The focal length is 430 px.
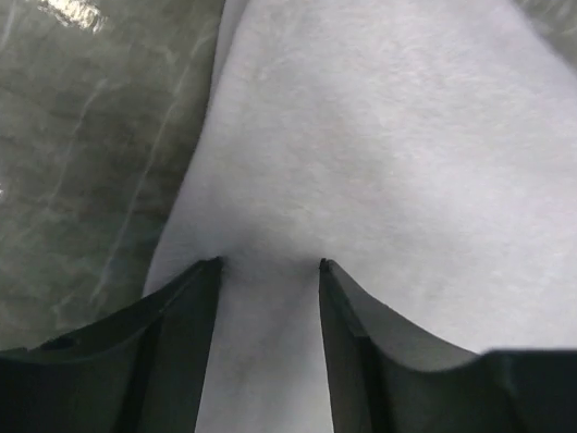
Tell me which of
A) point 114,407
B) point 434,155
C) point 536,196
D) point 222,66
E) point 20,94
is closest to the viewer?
point 114,407

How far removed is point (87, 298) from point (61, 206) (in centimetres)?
3.3

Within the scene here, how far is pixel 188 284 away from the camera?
4.50 inches

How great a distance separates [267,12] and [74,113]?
2.72 inches

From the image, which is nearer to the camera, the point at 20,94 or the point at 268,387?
the point at 20,94

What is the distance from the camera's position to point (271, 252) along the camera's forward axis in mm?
161

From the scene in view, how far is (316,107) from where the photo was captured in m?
0.152

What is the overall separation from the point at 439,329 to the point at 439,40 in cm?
13.0

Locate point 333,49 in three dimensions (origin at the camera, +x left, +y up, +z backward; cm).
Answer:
(-1.6, 5.9, -15.0)

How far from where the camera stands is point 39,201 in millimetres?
125

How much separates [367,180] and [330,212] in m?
0.020

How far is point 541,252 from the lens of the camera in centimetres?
22.2

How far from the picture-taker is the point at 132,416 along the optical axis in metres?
0.072

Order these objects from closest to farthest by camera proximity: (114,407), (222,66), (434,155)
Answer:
(114,407) → (222,66) → (434,155)

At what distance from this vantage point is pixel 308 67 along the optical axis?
14.8 centimetres

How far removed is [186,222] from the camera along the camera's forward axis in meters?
0.147

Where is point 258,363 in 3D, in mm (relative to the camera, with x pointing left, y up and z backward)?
(12, -60, -174)

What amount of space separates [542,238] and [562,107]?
66 mm

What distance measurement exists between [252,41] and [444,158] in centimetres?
9.3

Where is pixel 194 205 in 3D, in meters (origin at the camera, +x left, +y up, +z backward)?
(0.032, 0.004, -0.146)

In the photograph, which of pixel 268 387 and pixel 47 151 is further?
pixel 268 387

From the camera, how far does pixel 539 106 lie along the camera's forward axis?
0.194 metres

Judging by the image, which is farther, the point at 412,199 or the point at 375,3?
the point at 412,199
